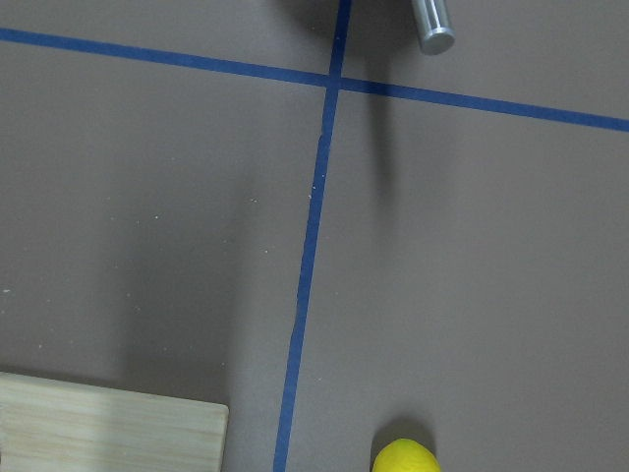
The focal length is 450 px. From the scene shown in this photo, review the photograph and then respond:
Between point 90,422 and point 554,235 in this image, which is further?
point 554,235

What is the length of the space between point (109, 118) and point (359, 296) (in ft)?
0.802

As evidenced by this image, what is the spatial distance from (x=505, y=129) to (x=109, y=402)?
1.232 feet

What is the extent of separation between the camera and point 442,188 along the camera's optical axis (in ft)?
1.197

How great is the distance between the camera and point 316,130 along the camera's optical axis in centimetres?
36.5

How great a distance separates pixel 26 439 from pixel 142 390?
89mm

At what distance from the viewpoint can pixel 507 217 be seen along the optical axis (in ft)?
1.196

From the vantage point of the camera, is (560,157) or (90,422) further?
(560,157)

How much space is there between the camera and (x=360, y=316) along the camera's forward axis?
0.359 metres

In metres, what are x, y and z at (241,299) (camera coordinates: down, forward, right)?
(0.051, 0.359, -0.059)

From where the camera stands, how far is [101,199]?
36.1 centimetres

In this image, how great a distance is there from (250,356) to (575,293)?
0.263m

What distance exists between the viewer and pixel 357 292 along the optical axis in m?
0.360

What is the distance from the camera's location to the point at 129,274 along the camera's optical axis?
0.359 m

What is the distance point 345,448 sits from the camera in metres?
0.354

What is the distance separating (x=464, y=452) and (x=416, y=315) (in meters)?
0.113

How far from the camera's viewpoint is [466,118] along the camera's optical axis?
14.46 inches

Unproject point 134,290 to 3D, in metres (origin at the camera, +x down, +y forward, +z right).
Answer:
(0.044, 0.359, -0.143)

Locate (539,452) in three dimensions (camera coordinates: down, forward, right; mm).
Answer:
(171, 355, 175)

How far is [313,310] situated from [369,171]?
119 millimetres
